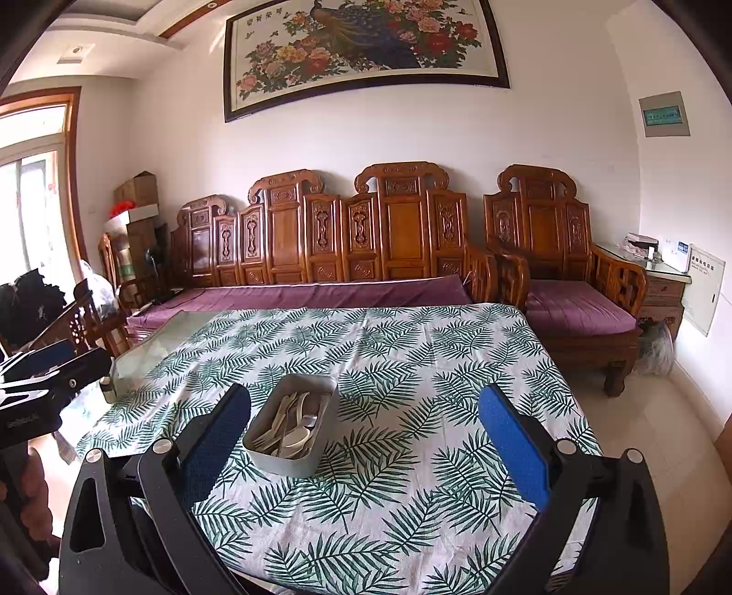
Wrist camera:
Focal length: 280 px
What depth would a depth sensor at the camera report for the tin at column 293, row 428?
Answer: About 1.6 feet.
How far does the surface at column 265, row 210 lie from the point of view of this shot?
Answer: It's roughly 5.3 feet from the lens.
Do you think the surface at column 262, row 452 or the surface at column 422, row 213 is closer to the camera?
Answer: The nearer one is the surface at column 262, row 452.
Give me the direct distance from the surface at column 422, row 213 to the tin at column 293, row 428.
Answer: Estimated: 4.2 feet.
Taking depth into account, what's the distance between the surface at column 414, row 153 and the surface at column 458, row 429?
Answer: I'd say 4.7 feet.
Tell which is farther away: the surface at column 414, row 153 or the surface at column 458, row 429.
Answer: The surface at column 414, row 153, it's more distant.
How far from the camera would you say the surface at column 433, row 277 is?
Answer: Maybe 4.9 feet.
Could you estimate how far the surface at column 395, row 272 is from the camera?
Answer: Somewhere near 5.0 feet.
